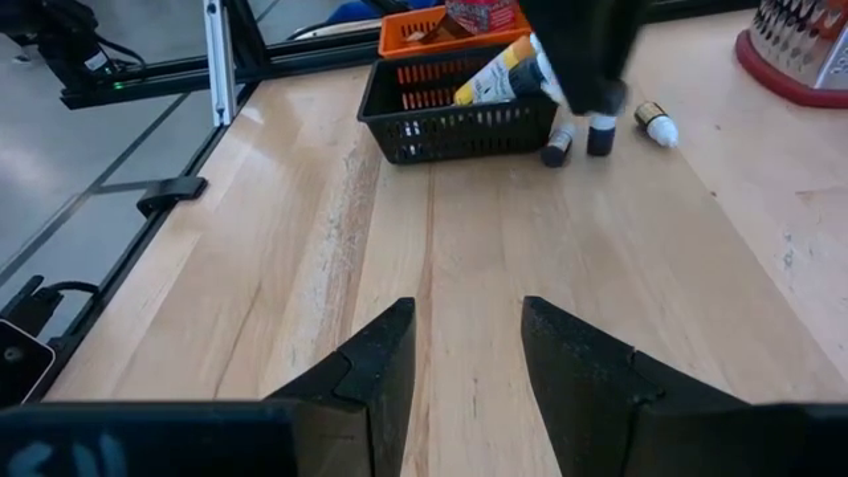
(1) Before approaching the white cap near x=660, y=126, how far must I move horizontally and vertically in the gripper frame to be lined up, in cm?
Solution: right: 16.7, up: 2.3
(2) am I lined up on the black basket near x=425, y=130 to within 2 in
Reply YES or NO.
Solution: YES
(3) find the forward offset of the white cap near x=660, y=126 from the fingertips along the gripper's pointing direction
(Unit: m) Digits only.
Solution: 0.240
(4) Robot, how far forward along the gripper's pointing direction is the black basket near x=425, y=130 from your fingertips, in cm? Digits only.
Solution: 24.7
